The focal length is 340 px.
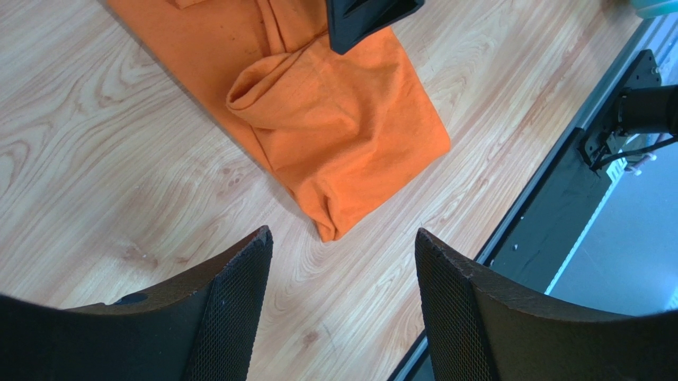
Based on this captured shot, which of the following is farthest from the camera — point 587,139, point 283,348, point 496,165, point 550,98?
point 587,139

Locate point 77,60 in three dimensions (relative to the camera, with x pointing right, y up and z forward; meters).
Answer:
(-0.176, 0.088, 0.224)

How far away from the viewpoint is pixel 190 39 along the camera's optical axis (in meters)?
0.246

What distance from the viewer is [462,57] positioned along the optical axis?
0.364 metres

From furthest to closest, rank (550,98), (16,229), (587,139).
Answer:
(587,139) > (550,98) > (16,229)

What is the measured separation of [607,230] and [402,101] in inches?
17.13

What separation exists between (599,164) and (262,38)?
0.485 metres

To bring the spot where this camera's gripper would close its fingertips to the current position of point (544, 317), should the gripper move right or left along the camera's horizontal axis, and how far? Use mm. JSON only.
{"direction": "right", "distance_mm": 37}

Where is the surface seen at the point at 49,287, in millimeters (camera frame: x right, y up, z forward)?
(-202, -64, 234)

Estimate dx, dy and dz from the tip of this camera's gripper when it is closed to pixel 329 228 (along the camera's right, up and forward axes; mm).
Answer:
(-12, -12, 158)

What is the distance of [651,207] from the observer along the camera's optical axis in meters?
0.577

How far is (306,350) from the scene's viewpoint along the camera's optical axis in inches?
12.95

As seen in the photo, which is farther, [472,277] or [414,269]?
[414,269]

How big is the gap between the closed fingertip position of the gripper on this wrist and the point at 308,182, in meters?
0.141

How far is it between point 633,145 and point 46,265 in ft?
2.321

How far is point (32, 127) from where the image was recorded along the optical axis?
0.718ft

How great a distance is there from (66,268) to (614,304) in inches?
28.92

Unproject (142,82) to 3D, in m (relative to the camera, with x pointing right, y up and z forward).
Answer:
(-0.143, 0.079, 0.242)

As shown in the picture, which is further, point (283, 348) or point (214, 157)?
point (283, 348)

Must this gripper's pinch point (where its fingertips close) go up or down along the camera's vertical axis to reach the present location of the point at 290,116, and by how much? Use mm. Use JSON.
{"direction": "up", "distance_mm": 78}

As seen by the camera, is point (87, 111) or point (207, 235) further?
point (207, 235)

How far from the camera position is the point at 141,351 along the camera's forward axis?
55mm

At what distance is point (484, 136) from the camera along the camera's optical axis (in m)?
0.393

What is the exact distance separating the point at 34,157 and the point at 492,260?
1.477 ft

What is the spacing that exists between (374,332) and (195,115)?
271mm

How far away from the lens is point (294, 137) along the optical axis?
280mm

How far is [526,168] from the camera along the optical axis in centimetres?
43.3
